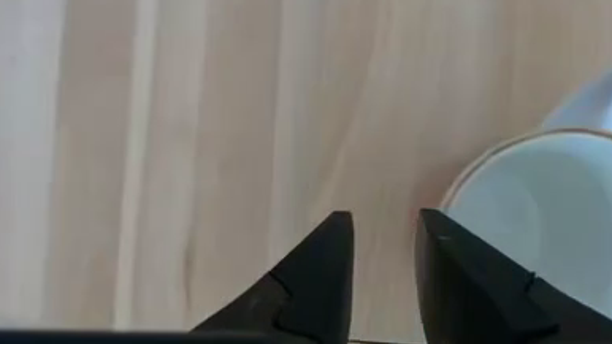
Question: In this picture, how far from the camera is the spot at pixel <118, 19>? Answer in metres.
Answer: 0.337

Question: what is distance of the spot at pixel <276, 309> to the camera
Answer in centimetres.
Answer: 6.5

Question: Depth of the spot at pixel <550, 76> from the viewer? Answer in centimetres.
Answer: 28.4

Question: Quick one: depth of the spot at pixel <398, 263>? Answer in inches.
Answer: 11.2

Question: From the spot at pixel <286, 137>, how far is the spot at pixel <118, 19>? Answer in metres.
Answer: 0.134

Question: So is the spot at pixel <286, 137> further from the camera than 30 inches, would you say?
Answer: No.

